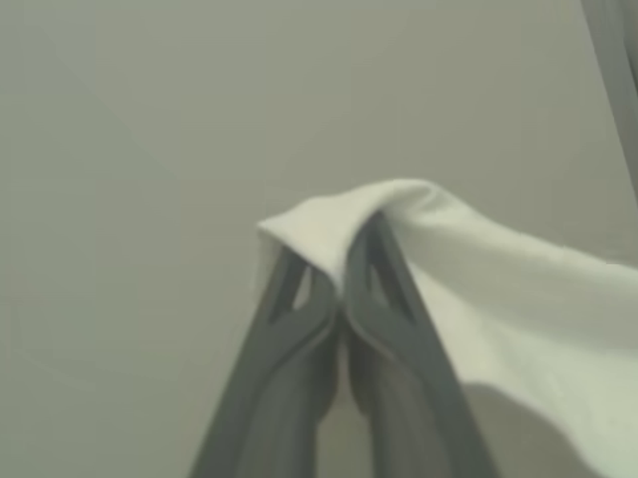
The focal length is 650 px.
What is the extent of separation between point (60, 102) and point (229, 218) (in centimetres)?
14.2

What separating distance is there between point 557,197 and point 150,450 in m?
0.38

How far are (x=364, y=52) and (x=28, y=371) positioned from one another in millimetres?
337

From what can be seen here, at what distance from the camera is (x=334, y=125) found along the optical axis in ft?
1.63

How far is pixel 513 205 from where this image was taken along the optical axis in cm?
52.6

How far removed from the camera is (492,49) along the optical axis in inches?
19.74

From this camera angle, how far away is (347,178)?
19.72 inches

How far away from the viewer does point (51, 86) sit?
1.448ft

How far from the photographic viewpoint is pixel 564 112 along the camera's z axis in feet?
1.67

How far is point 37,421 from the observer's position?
0.48m

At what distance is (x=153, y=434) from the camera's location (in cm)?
50.3

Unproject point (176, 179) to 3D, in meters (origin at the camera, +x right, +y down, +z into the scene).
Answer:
(-0.104, -0.044, 0.476)

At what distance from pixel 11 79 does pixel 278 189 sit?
0.20 metres

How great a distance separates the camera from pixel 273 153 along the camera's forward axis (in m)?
0.49

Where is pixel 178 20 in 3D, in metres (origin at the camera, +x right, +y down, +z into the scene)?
(-0.100, -0.156, 0.452)

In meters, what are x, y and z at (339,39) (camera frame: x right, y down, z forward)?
(0.016, -0.153, 0.483)

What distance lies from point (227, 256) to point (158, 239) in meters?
0.05

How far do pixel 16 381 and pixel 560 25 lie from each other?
486 mm
